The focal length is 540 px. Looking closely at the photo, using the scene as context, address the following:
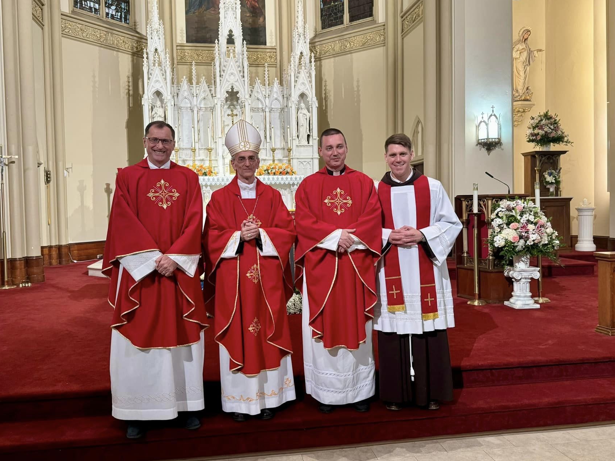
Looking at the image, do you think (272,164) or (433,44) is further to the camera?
(272,164)

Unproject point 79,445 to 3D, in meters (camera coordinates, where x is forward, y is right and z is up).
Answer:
(3.33, -1.41, -1.32)

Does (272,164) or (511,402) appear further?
(272,164)

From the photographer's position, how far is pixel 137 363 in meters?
3.27

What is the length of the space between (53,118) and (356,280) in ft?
34.5

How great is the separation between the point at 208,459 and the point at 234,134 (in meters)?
2.06

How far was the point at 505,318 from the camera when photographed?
19.5 feet

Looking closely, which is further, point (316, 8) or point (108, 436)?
point (316, 8)

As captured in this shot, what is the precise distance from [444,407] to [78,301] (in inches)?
212

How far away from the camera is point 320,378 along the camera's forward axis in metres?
3.61

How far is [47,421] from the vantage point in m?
3.66

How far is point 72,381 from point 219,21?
41.5ft

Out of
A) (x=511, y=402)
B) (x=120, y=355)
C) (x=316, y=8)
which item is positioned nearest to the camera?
(x=120, y=355)

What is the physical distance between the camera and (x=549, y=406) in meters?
3.90

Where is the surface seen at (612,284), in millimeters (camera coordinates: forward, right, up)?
(5119, 2829, -498)

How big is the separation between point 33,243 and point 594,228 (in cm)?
1144

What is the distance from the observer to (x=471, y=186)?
9575mm

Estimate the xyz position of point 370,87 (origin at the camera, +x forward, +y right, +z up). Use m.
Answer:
(14.13, 1.64, 3.74)

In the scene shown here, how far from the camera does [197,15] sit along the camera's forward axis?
1498 centimetres

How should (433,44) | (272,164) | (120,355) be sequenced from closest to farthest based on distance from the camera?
(120,355), (433,44), (272,164)

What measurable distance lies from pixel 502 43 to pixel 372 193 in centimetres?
728

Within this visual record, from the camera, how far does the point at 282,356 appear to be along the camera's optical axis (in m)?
3.56

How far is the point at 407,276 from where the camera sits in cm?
369
